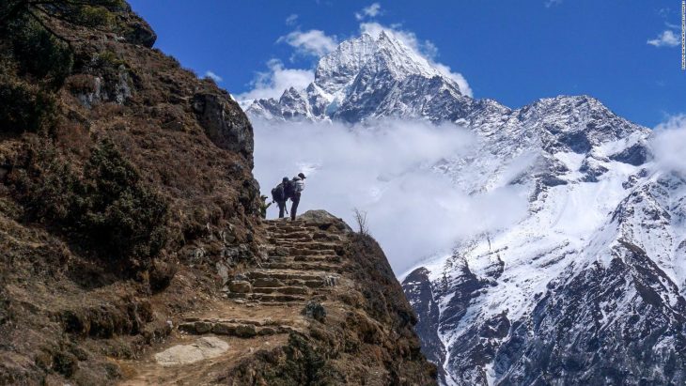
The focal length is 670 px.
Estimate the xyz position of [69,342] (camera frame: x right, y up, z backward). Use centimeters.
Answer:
(-462, -252, -1127)

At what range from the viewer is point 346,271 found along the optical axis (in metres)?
21.9

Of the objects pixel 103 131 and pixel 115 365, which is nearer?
pixel 115 365

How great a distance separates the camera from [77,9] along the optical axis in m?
18.3

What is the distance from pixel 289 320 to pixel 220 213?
6.34 metres

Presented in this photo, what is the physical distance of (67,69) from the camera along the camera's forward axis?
1884 cm

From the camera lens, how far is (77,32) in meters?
23.7

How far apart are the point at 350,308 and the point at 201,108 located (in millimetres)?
11956

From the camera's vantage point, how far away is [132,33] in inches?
1151

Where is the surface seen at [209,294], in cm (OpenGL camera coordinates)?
(-360, -273, -1798)

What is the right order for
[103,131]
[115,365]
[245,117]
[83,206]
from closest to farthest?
1. [115,365]
2. [83,206]
3. [103,131]
4. [245,117]

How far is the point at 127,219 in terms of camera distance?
1448cm

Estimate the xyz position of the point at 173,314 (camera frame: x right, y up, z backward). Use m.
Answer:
(-3.97, -2.84, -15.66)

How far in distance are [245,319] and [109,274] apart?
3502 millimetres

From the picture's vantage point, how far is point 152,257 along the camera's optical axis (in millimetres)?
15453

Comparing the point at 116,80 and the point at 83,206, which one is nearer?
the point at 83,206

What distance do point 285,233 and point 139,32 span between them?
11919 mm

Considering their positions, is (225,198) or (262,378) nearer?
(262,378)

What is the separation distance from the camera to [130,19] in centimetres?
3023

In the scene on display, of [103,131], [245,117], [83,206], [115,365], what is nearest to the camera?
[115,365]

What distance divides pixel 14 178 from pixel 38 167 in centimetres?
63

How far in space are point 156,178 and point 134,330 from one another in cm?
641

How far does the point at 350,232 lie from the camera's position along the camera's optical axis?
1041 inches
